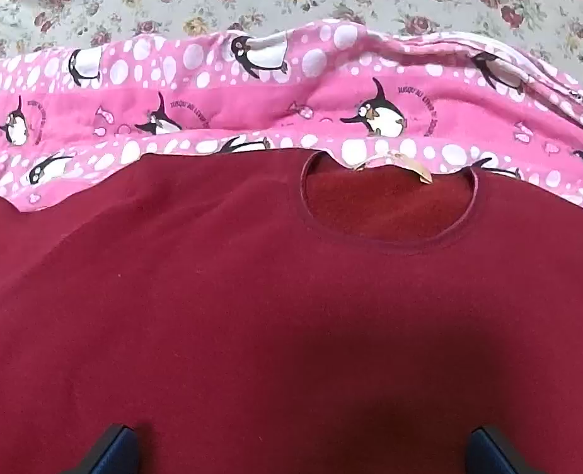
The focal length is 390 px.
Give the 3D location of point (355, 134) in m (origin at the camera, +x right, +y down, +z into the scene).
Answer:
(0.048, -0.080, 0.291)

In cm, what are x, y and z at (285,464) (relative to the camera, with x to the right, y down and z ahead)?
(-0.2, 6.2, 9.4)

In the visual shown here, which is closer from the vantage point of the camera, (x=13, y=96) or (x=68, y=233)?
(x=68, y=233)

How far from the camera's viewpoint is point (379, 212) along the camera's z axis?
19.4cm

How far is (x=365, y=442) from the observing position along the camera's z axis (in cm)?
10.0

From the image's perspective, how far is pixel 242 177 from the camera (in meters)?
0.228

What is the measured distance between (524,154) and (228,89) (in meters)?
0.239

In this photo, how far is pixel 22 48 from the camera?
363mm

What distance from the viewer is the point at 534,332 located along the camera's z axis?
127mm

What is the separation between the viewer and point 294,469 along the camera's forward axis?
9.3cm

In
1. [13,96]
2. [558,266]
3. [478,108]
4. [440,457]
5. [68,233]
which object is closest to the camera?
[440,457]

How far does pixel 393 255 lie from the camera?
0.164 metres

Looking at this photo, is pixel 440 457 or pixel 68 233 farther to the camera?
pixel 68 233

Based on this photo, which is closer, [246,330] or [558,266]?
[246,330]

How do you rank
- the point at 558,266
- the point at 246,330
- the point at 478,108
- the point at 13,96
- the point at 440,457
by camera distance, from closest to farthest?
the point at 440,457 → the point at 246,330 → the point at 558,266 → the point at 478,108 → the point at 13,96

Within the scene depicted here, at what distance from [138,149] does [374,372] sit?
0.282 meters

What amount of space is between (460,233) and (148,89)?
11.40 inches

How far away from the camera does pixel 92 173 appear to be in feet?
0.980

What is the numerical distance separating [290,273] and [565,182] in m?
0.234

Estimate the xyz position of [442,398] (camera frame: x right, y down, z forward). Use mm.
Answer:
(49, 51, 111)

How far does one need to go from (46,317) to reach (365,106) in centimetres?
26.6

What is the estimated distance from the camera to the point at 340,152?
27.5 cm

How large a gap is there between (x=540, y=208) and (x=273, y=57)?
0.217 m
